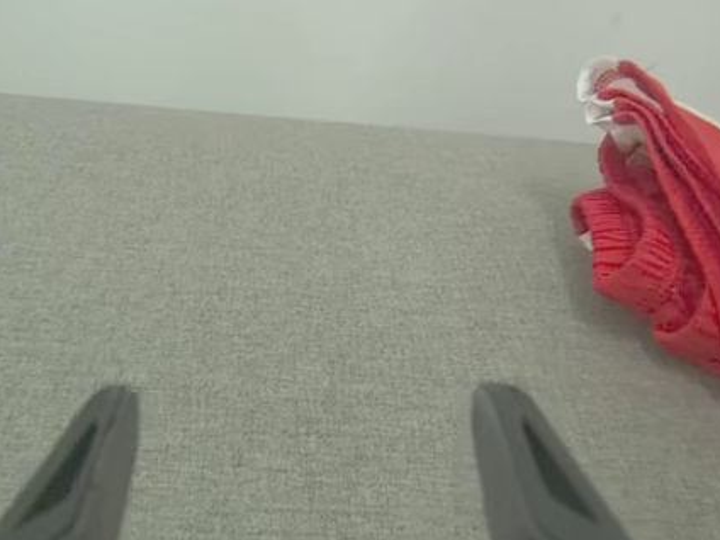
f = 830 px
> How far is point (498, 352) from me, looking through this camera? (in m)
approx. 0.282 metres
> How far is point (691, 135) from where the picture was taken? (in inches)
approx. 12.0 inches
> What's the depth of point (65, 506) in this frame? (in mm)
approx. 83 millimetres
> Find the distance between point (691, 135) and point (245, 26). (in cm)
approx. 38.6 centimetres
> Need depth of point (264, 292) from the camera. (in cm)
approx. 29.5 centimetres
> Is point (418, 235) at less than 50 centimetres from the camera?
yep
